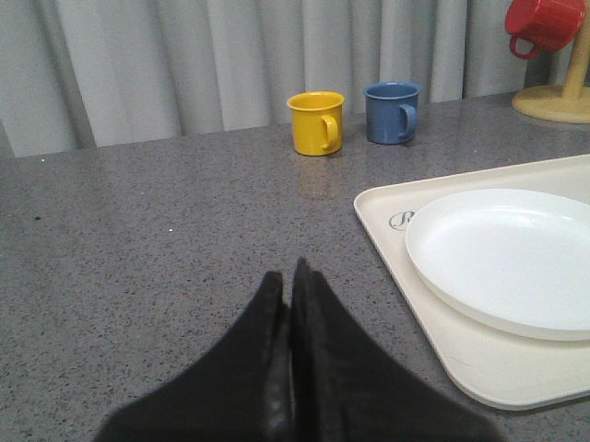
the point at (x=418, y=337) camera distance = 12.5 inches
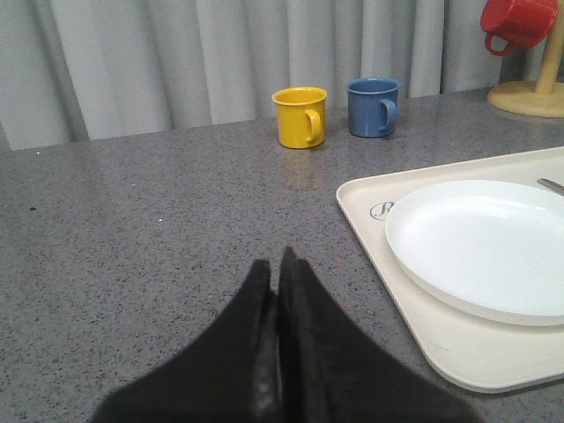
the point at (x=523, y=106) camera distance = 25.5 inches
